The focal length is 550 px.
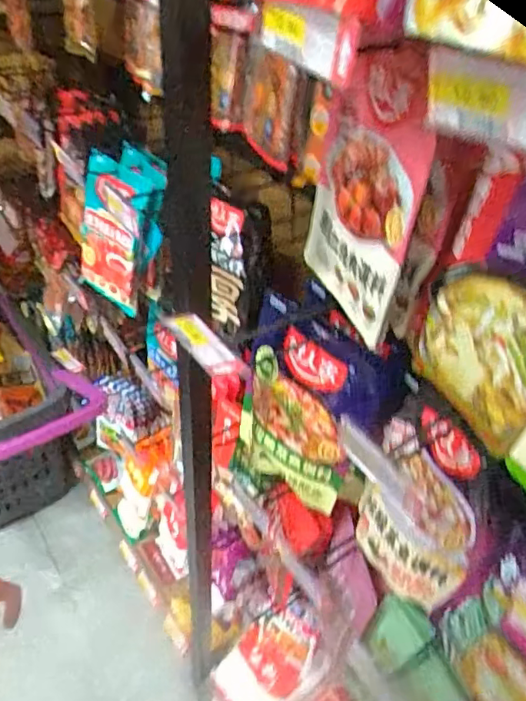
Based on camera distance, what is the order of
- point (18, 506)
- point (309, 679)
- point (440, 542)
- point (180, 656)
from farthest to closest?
1. point (18, 506)
2. point (180, 656)
3. point (309, 679)
4. point (440, 542)

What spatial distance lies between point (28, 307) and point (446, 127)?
4.671 ft

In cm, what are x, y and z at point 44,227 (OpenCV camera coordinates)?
(-51.4, -28.8, 129.9)

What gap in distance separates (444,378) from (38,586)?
136.6cm

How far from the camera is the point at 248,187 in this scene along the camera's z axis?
90.3cm

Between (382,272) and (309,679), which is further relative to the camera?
(309,679)

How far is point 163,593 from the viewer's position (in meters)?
1.355

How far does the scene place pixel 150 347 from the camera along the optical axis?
1118 millimetres

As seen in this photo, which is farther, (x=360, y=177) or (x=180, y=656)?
(x=180, y=656)

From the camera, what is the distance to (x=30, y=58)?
1.159 metres

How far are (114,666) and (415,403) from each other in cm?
112.6

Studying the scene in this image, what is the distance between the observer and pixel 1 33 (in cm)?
119.6

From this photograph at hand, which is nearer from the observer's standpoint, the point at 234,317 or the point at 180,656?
the point at 234,317

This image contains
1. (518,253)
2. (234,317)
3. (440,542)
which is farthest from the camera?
(234,317)

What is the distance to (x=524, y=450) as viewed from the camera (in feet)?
1.370

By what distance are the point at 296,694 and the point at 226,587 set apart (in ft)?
0.837

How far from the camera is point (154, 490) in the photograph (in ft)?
4.052

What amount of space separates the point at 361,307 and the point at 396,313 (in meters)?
0.032

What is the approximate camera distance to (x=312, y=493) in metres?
0.744

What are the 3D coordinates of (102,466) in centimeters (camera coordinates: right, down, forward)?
(-43.5, 31.4, 150.0)

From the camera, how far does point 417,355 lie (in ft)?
1.693

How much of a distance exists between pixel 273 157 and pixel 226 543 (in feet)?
2.336

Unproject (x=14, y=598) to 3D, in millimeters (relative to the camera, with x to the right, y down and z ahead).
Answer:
(-291, 290, 647)
